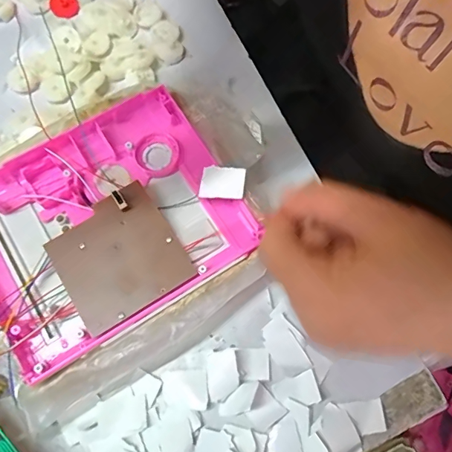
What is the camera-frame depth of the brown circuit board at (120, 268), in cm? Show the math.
Opposite edges: (66, 290), (170, 224)
Physical span across the view ≈ 7.7 cm
Span in the image = √((170 − 66)² + (290 − 224)²) = 123 px
Focal length ≈ 420 px
Depth = focal length × physical span / span in the image = 420 × 7.7 / 123 = 26.3 cm
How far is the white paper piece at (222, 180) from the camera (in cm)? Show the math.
Opposite edges: (200, 182), (245, 182)
Physical span across the view ≈ 2.9 cm
Span in the image = 245 − 200 = 45 px
Depth = focal length × physical span / span in the image = 420 × 2.9 / 45 = 27.1 cm
